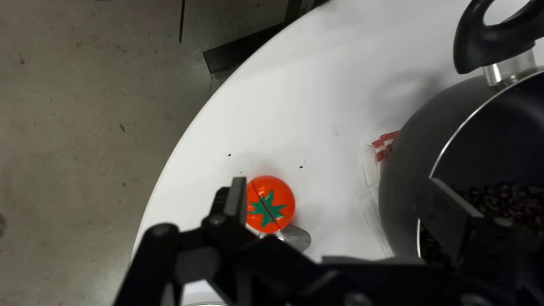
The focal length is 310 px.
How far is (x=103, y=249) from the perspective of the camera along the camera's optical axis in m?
1.161

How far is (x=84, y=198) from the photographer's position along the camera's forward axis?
114.4cm

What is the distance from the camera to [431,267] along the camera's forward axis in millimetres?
96

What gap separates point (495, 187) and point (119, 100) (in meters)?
1.131

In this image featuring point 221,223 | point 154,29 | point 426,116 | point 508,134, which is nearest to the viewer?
point 221,223

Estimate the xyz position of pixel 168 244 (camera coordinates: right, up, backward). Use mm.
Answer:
(-33, -29, -100)

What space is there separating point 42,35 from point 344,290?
1373 mm

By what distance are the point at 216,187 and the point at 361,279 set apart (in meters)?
0.279

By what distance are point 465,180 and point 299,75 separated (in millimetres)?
214

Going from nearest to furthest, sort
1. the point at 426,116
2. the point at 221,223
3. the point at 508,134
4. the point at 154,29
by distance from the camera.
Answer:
the point at 221,223
the point at 426,116
the point at 508,134
the point at 154,29

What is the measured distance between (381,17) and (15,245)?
1.422 metres

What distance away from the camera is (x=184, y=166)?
1.147ft

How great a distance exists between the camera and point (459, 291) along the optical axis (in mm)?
75

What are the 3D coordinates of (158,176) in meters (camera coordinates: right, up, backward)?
(-0.416, -0.083, -1.145)

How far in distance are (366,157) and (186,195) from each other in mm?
208

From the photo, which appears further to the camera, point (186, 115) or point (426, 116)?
point (186, 115)

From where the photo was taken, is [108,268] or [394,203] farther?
[108,268]

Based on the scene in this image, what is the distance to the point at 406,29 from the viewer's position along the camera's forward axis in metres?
0.337

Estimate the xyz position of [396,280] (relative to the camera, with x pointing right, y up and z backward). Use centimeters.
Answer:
(3.6, -3.6, -9.0)

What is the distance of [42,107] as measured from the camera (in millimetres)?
1111

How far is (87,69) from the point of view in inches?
43.47

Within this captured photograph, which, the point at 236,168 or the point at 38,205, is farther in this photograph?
the point at 38,205

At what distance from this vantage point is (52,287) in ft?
3.833
